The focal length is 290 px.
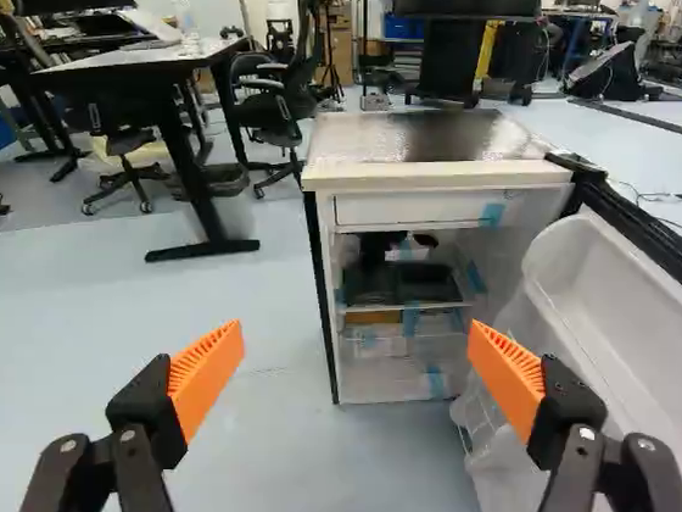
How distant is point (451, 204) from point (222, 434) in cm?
88.6

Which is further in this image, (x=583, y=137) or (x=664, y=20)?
(x=664, y=20)

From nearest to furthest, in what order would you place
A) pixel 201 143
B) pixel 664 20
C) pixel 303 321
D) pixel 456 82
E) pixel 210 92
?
pixel 303 321, pixel 201 143, pixel 456 82, pixel 210 92, pixel 664 20

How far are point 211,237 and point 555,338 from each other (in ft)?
4.60

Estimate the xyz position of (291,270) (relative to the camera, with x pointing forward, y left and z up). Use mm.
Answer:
(1412, 233, -69)

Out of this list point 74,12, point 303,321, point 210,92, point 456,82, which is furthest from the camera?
point 210,92

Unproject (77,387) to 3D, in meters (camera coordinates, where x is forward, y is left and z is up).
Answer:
(0.972, 0.859, -0.428)

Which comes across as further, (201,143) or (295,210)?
(201,143)

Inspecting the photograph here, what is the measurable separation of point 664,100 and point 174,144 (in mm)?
6710

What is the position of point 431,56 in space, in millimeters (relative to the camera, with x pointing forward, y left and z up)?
(3312, -1046, 2287)

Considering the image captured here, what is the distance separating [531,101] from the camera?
13.219ft

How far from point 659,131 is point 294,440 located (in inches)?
191.43

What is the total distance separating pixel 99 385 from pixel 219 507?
58.9 centimetres

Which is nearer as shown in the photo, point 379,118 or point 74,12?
point 379,118

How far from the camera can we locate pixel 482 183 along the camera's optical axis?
1.482 feet

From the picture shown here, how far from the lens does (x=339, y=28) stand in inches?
166.15

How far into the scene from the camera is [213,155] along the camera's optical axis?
8.738 feet

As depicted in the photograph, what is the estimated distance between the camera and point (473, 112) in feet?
2.30

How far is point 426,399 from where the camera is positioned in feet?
2.80

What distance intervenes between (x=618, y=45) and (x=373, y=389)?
5379 mm

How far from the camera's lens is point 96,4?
4.942 ft

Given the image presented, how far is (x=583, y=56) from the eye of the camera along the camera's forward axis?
183.83 inches

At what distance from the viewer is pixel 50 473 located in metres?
0.09
